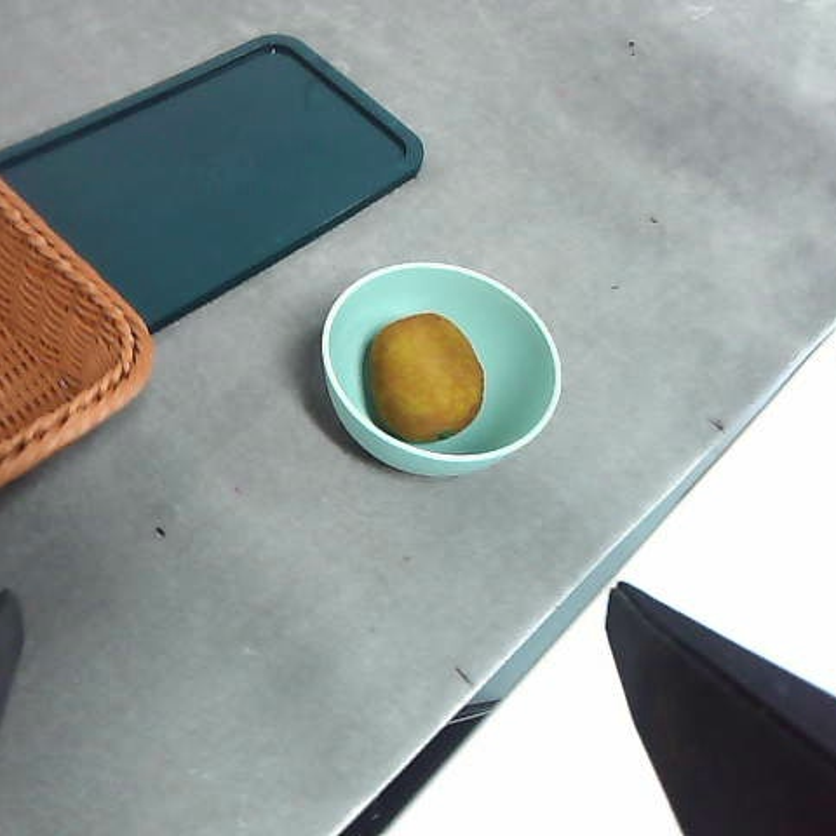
Q1. Grasp planning: width of the fruit located at (422, 364)? Report lengths in inches. A rough figure will do.
A1. about 2 in

Q2. Report the point-to-point distance between the fruit located at (422, 364) and the teal bowl located at (511, 340). Report lengths in inches. A rough figure will do.
A2. about 2 in

